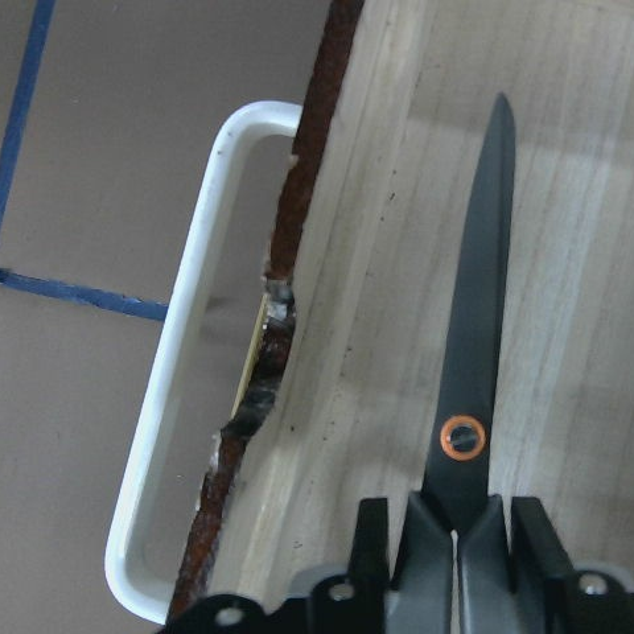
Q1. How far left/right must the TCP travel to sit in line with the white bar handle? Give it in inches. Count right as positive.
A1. -3.7

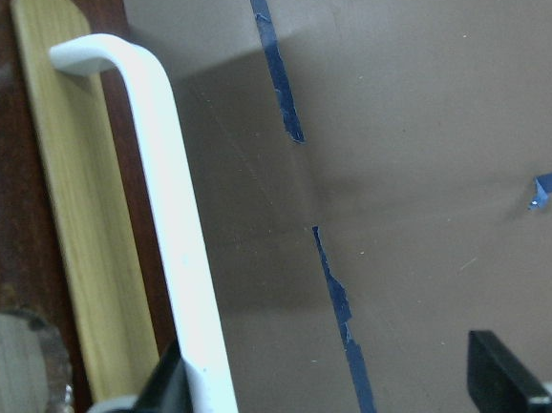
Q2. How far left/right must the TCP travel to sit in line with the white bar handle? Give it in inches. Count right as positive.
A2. -3.3

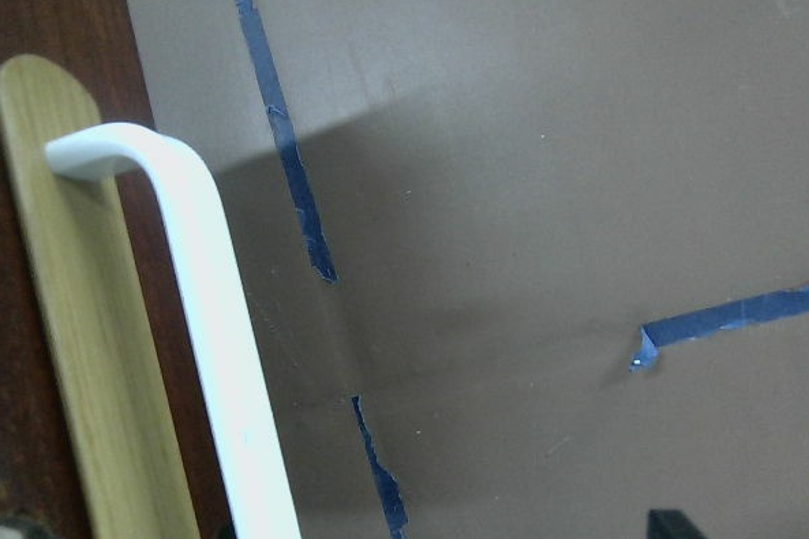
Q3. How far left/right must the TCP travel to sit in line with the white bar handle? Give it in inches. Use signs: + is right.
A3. -3.3

